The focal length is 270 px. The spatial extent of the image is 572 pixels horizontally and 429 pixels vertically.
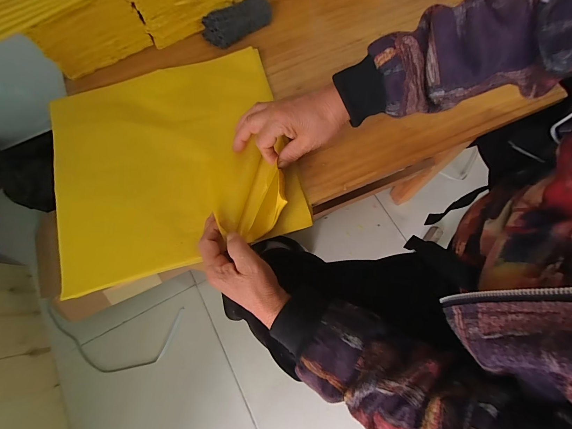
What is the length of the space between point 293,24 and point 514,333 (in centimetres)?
49.2

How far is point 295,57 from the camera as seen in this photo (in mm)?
430

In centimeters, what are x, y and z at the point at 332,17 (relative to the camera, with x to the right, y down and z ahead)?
(7.7, -32.4, 45.3)

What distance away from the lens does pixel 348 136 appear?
38.2cm

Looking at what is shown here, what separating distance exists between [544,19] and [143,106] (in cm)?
45.8

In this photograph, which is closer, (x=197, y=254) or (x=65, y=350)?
(x=197, y=254)

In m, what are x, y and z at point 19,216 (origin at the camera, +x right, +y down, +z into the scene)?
(-0.843, 0.006, 0.877)

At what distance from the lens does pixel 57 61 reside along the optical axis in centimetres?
40.8

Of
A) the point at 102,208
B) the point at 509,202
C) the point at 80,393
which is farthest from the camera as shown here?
the point at 80,393

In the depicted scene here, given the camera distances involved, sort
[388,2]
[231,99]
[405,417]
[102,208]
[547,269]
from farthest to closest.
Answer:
[388,2], [231,99], [102,208], [405,417], [547,269]

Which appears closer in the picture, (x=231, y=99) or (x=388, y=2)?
(x=231, y=99)

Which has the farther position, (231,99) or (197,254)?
(231,99)

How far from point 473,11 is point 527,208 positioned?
18.8 centimetres

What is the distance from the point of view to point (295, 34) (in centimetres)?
44.4

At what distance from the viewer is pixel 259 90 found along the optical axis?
0.41 m

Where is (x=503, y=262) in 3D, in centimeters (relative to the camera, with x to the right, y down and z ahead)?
(18.4, 4.0, 23.1)

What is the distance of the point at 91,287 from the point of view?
0.34m

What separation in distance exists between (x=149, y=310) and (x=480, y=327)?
814mm

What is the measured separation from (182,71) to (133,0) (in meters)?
0.11

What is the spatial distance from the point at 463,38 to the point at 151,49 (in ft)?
1.45

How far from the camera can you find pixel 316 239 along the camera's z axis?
2.690 feet

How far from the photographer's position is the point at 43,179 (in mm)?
794

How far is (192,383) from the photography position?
0.75 m
